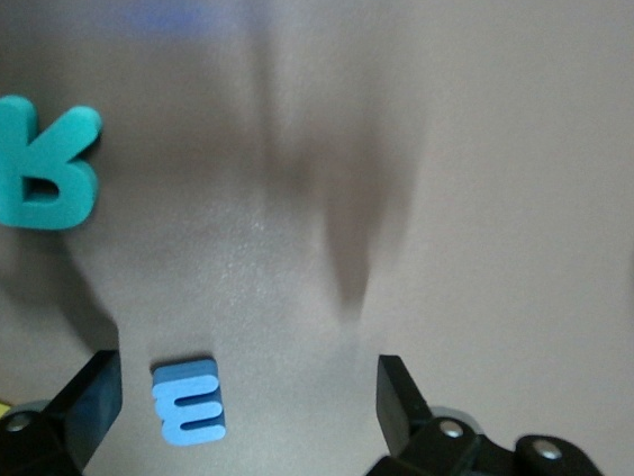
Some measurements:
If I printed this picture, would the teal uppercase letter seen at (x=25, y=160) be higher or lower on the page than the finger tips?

In the picture, the teal uppercase letter seen at (x=25, y=160) appears higher than the finger tips.

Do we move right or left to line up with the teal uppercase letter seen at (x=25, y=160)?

My answer: left.

